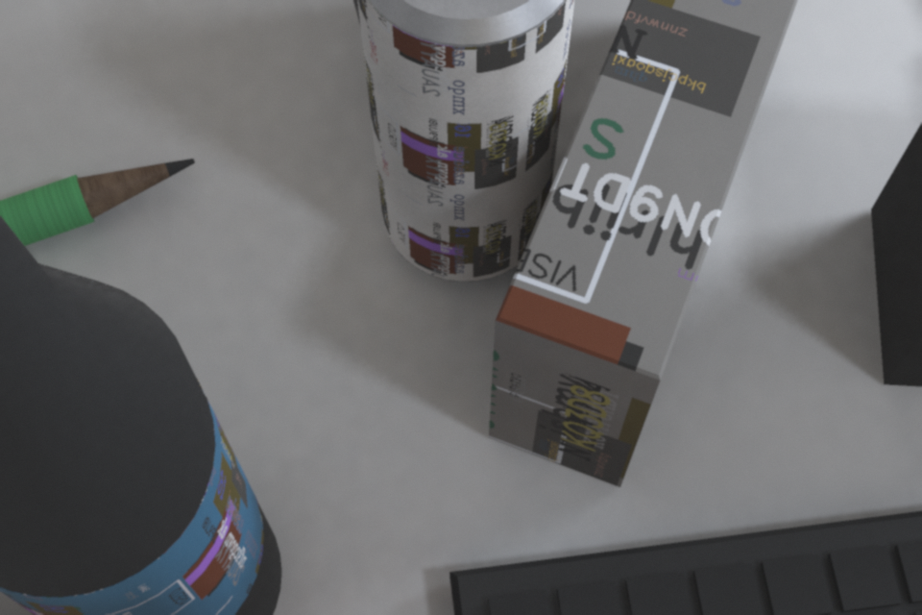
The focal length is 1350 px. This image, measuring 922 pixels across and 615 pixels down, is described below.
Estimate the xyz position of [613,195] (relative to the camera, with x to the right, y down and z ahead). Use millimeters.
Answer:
(38, -28, 336)

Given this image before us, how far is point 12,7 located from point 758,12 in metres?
0.260

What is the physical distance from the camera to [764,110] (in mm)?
450

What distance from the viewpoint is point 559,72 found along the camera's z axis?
1.117 ft

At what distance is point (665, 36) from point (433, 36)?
0.258 ft

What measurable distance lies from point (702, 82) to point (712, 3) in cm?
2.5

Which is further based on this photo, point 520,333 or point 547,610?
point 547,610

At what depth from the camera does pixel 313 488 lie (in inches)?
15.64

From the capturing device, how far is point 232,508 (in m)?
0.305

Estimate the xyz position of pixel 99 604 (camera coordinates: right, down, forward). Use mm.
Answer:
(-75, 61, 279)

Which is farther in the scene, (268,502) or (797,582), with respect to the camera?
(268,502)

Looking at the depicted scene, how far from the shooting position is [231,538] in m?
0.310

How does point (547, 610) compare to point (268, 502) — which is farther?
point (268, 502)

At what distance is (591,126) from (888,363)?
130 mm

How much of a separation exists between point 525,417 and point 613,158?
79 millimetres

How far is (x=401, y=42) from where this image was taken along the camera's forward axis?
0.312m

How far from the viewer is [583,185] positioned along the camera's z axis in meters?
0.337

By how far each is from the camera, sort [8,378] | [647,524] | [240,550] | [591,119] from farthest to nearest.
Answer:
1. [647,524]
2. [591,119]
3. [240,550]
4. [8,378]

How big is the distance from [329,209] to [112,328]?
199mm

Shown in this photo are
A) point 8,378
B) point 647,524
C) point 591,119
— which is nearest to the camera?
point 8,378

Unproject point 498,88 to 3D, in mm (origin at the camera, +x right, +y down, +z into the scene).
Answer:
(9, -52, 323)

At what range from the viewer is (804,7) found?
46.7 centimetres

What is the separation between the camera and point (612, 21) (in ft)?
1.526
